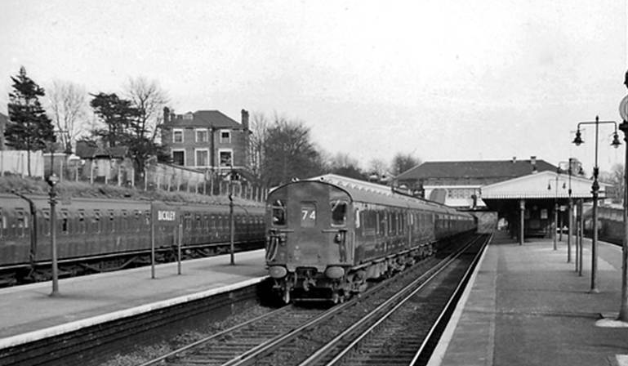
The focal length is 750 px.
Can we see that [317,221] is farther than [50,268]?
No

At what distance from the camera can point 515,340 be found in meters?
11.4

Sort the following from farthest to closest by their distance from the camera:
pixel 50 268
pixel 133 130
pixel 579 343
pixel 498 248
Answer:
pixel 133 130 → pixel 498 248 → pixel 50 268 → pixel 579 343

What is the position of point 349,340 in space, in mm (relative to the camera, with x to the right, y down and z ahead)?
(650, 2838, 13502)

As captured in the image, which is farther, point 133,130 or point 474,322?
point 133,130

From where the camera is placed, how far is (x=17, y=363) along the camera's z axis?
32.3 ft

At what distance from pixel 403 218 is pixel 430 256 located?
13.1 m

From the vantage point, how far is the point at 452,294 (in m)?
20.8

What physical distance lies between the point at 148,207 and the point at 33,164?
2368 centimetres

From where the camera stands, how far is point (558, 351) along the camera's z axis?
1051 centimetres

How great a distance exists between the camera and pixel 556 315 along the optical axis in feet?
46.0

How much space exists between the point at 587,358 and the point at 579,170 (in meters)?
54.4

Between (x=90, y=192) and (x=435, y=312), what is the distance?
2532cm

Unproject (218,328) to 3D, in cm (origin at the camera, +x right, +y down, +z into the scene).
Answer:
(-194, 295, 1530)

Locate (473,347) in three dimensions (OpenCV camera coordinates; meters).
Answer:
(2.33, 2.40, 10.87)

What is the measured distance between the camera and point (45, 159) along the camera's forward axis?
163 feet

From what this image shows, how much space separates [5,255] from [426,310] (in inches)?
410

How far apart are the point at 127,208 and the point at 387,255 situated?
9.17 metres

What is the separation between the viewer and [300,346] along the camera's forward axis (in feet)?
43.3

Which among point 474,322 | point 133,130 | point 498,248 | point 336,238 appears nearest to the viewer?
point 474,322

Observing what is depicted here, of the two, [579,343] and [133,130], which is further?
[133,130]

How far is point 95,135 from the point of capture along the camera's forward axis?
2498 inches

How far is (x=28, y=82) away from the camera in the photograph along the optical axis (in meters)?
48.6
